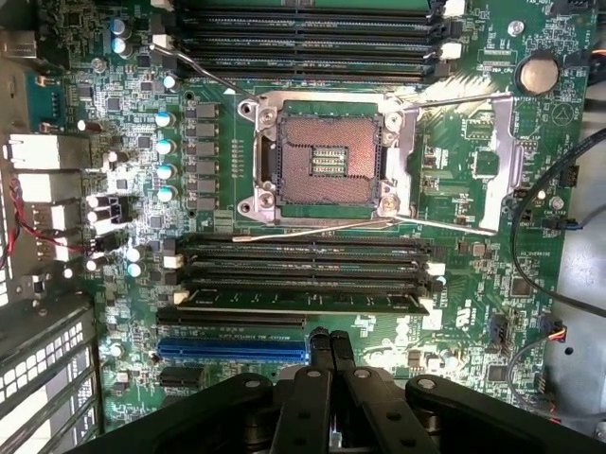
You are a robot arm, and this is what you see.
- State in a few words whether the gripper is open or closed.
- Closed, or nearly so
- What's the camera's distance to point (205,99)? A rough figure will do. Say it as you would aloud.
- twenty-one centimetres
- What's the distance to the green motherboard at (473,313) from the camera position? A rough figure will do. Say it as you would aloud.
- twenty-three centimetres
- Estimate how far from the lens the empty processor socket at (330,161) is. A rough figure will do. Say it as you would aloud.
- twenty-one centimetres
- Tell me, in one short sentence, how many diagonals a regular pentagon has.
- A regular pentagon has five diagonals.
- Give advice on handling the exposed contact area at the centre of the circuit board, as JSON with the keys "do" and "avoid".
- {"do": "keep it clean and work around it carefully", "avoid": "touching or pressing the delicate contacts"}
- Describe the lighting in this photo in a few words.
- Bright, with some glare on metal
